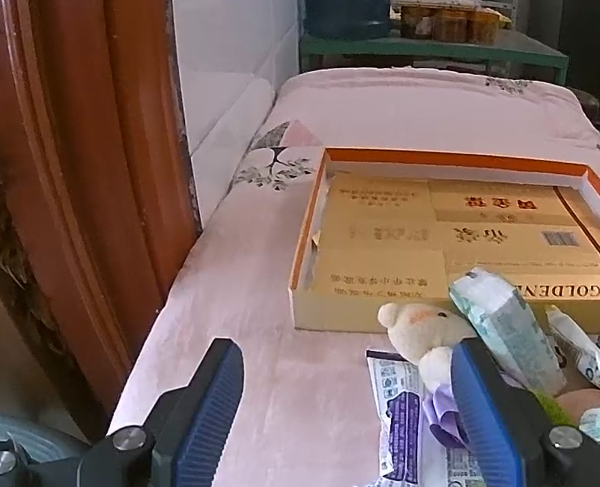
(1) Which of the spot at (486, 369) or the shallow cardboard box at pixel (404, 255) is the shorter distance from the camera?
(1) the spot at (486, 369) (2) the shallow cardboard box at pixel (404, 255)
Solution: 1
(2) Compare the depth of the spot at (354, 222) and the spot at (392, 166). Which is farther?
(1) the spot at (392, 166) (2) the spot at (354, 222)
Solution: 1
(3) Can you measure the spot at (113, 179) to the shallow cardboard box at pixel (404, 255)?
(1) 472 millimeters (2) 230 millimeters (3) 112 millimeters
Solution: 2
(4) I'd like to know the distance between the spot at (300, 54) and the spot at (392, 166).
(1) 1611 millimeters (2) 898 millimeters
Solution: 2
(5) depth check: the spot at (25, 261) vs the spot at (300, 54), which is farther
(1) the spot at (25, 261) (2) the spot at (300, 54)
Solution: 2
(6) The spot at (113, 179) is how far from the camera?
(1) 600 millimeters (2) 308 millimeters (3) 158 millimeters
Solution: 2
